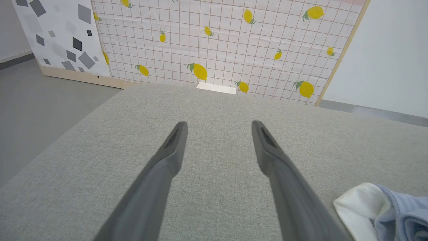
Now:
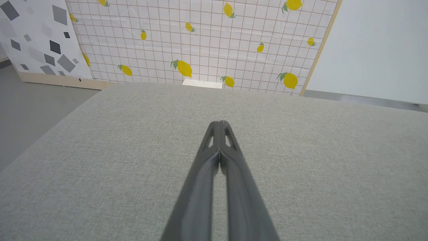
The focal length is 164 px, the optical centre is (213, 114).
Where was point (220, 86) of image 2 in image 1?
[234, 91]
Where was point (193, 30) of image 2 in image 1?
[211, 34]
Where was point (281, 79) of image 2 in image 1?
[297, 87]
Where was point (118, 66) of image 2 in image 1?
[136, 66]
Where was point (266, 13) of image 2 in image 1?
[286, 21]
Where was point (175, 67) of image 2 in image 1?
[191, 69]
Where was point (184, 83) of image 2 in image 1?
[198, 86]
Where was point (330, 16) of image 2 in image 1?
[353, 27]
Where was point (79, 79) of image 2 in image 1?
[97, 76]
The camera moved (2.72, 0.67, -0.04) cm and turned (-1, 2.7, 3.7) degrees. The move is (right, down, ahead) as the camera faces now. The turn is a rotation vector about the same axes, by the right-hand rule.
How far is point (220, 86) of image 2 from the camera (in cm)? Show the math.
Match in image 1: (234, 91)
Lens distortion: small
Corrected for the turn = (234, 91) rotated by (1, -2.7, -3.7) degrees = (225, 87)
Parallax in x = 225 − 220 = 5 px, too small to triangulate
Depth ≈ 92.1 cm
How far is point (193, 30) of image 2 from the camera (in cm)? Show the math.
Match in image 1: (211, 34)
Lens distortion: small
Corrected for the turn = (211, 34) rotated by (1, -2.7, -3.7) degrees = (198, 31)
Parallax in x = 198 − 193 = 5 px, too small to triangulate
Depth ≈ 79.9 cm
